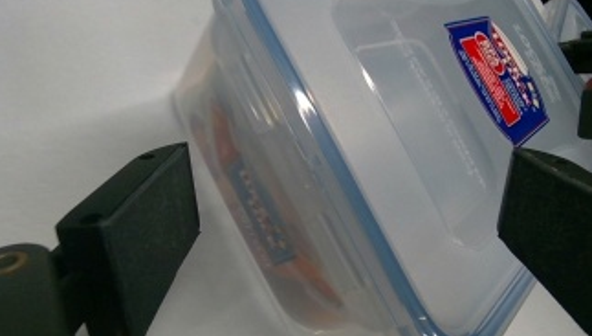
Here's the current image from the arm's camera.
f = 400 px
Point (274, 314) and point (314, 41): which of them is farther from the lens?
point (274, 314)
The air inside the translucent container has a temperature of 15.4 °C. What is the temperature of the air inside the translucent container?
15.4 °C
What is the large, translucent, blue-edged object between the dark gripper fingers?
Container
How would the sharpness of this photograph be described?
Slightly blurry
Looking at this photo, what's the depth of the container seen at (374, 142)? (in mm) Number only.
101
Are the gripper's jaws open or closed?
Open
